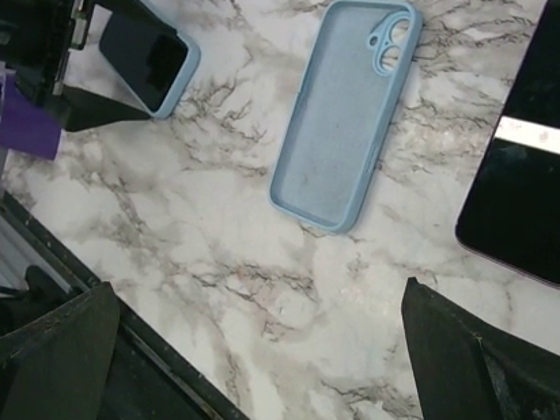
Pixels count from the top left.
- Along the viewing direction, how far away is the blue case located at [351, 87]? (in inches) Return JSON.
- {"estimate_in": 14.0}
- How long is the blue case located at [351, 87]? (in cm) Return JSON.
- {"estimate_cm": 15.1}
